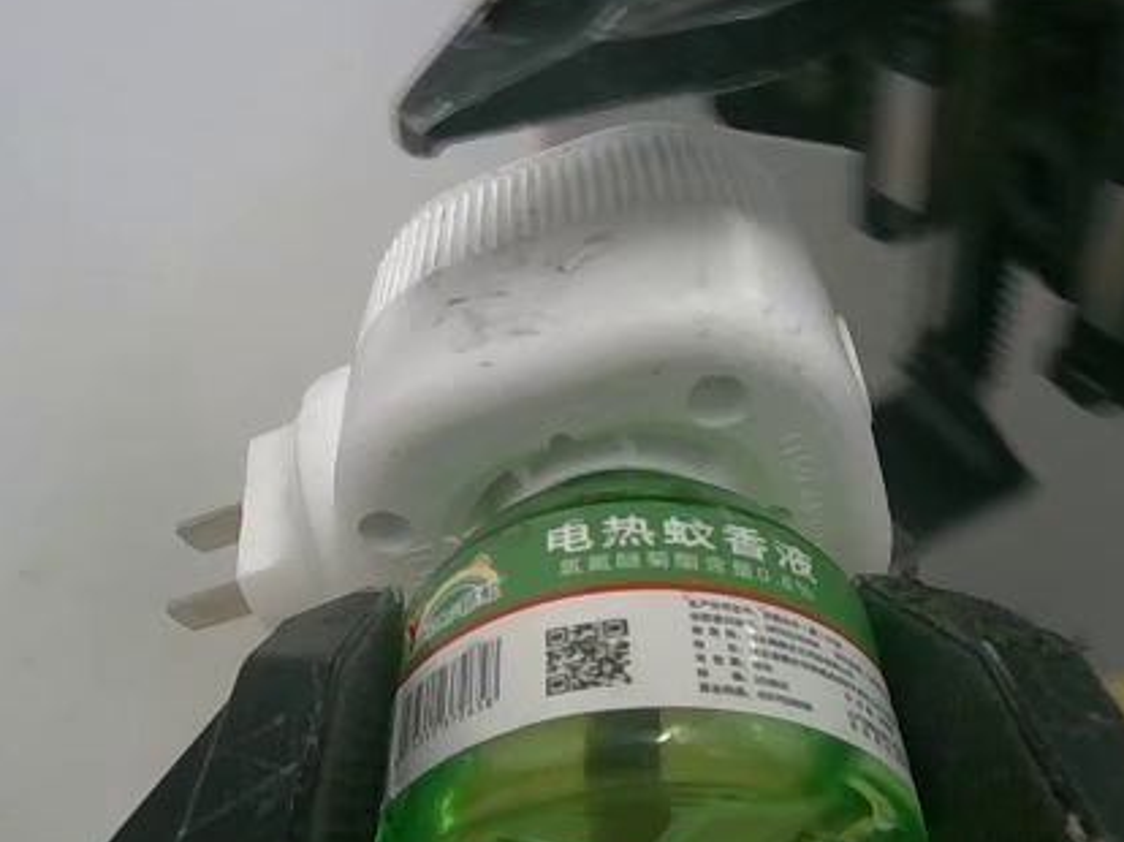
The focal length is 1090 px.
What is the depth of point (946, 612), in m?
0.082
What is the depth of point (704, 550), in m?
0.079
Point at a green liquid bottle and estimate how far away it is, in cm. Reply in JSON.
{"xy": [652, 810], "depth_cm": 6.9}
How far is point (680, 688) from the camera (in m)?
0.069
